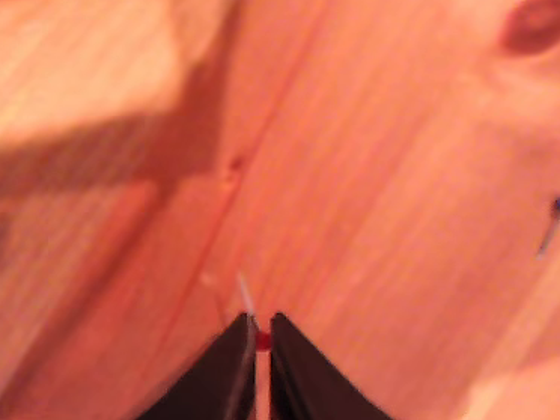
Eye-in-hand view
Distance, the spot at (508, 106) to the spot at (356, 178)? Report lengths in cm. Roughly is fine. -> 3 centimeters
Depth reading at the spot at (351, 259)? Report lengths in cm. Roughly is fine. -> 15 centimeters
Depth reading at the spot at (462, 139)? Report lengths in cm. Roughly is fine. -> 14 centimeters
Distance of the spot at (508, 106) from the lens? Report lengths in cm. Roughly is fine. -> 14 centimeters
